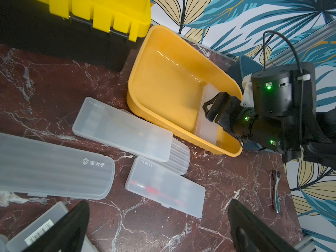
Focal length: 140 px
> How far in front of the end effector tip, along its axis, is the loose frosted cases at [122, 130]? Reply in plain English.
The forward offset of the loose frosted cases at [122, 130] from the gripper's fingertips along the approach axis is 7.2 in.
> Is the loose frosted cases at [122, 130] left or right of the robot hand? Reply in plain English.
Relative to my fingers, the loose frosted cases at [122, 130] is on my left.
